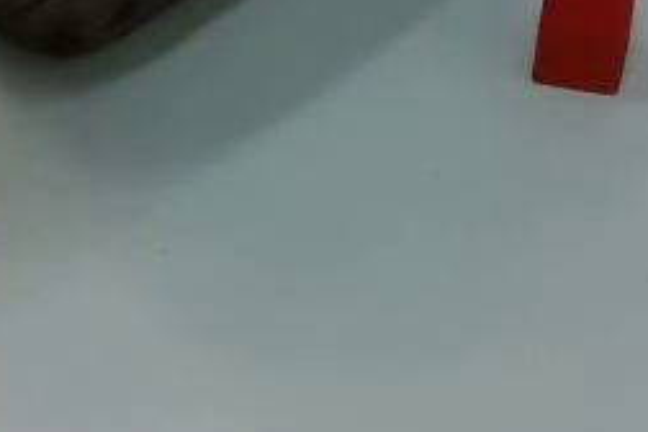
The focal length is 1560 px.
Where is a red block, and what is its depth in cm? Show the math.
Position in the image: (587, 14)
Edges: (541, 22), (628, 36)
Apparent size = √((628 - 541)² + (36 - 22)²) = 88 px
Physical size ≈ 2.7 cm
Distance from the camera = focal length × physical size / apparent size = 1560 × 2.7 / 88 = 47.9 cm
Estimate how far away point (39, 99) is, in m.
0.529
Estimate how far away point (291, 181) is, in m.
0.500
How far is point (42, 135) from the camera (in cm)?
51.8
